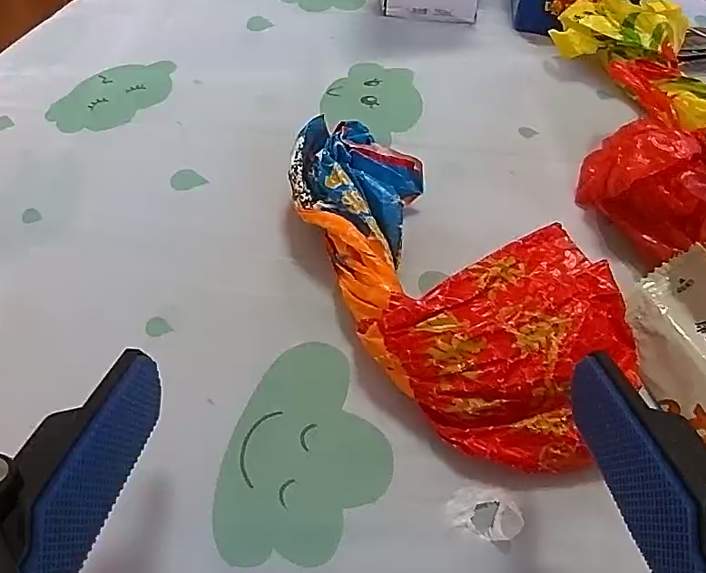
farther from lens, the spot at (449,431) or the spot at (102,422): The spot at (449,431).
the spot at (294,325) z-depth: 173 mm.
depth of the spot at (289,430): 153 mm.
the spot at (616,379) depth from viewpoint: 98 mm.
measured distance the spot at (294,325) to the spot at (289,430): 35 mm.
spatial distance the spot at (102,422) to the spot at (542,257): 127 mm.
